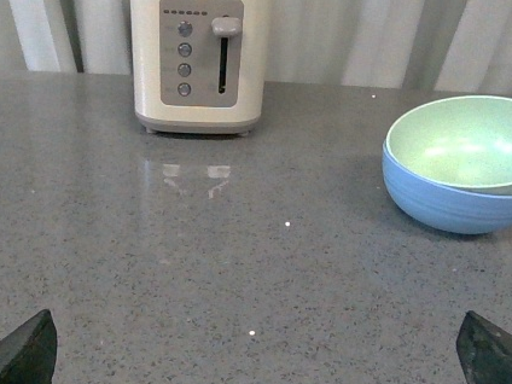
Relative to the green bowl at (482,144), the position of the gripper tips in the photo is lower.
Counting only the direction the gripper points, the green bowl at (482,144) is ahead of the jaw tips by 342mm.
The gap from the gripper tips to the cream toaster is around 444mm.
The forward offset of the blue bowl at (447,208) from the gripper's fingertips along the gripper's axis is 249mm.
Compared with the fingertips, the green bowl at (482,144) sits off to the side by 246mm to the right.
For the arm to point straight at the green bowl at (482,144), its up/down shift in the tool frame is 85mm down.
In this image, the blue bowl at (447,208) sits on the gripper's right.
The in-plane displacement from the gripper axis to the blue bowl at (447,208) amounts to 176mm to the right and 103mm down.
